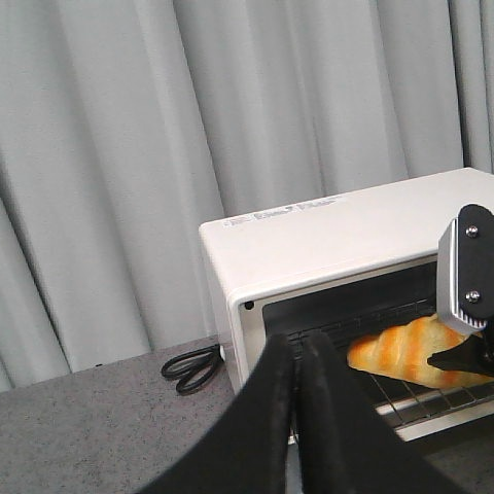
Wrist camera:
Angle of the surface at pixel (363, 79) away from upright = 2 degrees
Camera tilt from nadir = 68 degrees
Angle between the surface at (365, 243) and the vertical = 88 degrees
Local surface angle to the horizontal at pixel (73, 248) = 89 degrees
